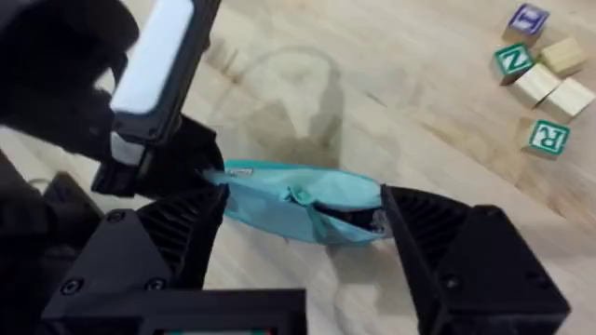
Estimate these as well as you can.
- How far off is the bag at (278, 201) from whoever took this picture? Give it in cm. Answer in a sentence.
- The estimated depth of the bag at (278, 201) from the camera is 35.0 cm.
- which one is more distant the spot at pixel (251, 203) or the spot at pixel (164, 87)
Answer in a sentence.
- Of the pair the spot at pixel (251, 203) and the spot at pixel (164, 87), the one farther out is the spot at pixel (251, 203).
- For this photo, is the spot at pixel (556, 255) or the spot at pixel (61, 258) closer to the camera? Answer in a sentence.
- Of the spot at pixel (556, 255) and the spot at pixel (61, 258), nearest the camera position is the spot at pixel (556, 255).
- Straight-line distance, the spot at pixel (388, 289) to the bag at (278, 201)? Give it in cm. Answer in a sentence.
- The actual distance between the spot at pixel (388, 289) and the bag at (278, 201) is close to 16.5 cm.
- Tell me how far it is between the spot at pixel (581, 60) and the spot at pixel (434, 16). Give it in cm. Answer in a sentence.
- The direct distance between the spot at pixel (581, 60) and the spot at pixel (434, 16) works out to 16.2 cm.
